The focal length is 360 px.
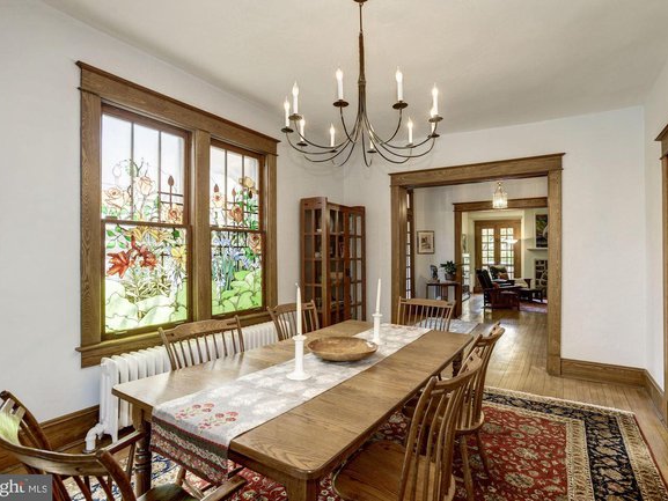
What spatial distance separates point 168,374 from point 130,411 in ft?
3.40

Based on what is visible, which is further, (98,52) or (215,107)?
(215,107)

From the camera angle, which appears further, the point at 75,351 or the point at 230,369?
the point at 75,351

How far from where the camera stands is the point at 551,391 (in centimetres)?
349

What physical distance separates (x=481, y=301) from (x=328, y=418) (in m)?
9.62

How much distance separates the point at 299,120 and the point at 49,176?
1629mm

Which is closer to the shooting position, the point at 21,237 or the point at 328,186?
the point at 21,237

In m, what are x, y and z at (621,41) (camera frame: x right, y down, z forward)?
(2.05, -1.49, 2.51)

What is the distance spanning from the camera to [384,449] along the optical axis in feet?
5.56

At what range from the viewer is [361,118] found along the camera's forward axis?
2.21m

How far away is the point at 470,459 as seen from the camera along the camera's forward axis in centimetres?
234

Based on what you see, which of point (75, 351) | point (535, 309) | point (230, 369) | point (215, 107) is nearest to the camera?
point (230, 369)

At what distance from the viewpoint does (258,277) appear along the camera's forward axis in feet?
12.8

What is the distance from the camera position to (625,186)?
3.61 meters

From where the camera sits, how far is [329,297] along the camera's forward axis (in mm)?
4375

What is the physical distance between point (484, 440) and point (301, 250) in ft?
9.02

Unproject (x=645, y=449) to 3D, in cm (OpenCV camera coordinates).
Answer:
(214, 137, 241)

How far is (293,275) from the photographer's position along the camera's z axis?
4.32 metres

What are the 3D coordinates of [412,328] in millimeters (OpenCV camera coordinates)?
(634, 622, 2884)

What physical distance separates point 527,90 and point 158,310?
3.78 meters

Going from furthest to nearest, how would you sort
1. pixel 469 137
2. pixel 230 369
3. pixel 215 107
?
pixel 469 137 → pixel 215 107 → pixel 230 369

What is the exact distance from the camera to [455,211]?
8298 millimetres

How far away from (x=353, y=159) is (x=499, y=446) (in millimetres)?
3917
